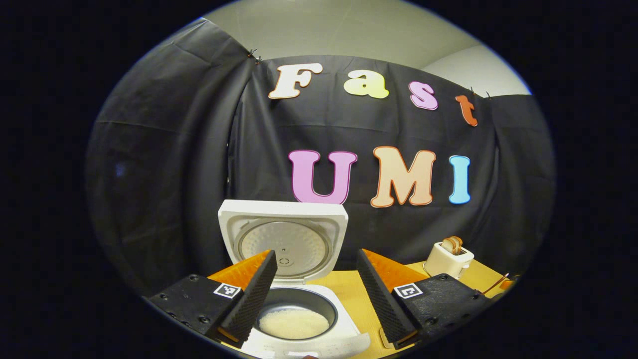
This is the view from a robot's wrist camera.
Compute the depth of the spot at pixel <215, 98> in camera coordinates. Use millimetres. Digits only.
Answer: 490
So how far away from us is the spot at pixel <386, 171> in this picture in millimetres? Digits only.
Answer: 628
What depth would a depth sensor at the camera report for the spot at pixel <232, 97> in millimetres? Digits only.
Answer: 578
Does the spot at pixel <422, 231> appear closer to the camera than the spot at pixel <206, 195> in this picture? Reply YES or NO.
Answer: NO
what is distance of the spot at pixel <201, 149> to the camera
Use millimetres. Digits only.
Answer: 486
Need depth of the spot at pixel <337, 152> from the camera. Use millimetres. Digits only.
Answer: 655
